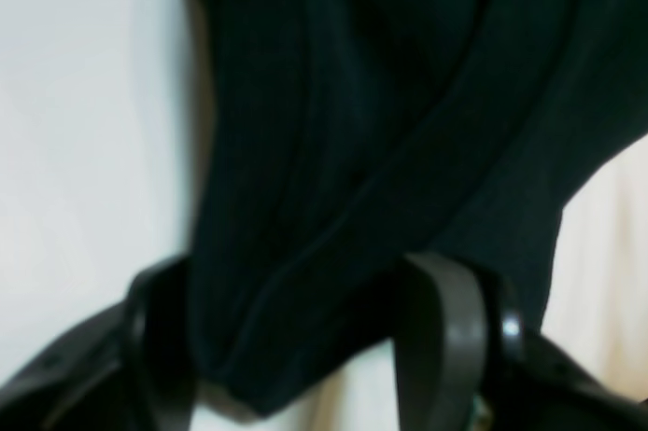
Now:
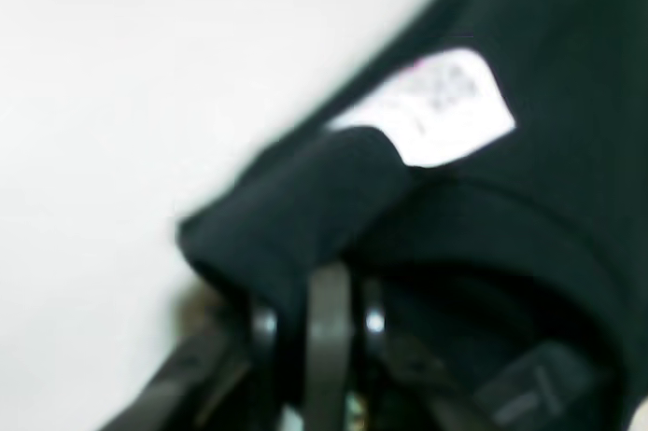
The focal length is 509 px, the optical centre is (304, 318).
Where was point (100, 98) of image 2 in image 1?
out of view
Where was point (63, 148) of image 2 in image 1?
out of view
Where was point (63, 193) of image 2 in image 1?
out of view
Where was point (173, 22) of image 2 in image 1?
out of view
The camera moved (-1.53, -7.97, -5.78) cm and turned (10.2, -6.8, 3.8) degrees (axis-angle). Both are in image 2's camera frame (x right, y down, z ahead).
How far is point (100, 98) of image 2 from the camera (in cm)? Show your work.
Match in image 1: out of view, so can't triangulate
Depth: about 12.8 cm
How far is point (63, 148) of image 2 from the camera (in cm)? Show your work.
Match in image 1: out of view, so can't triangulate
Depth: about 12.4 cm
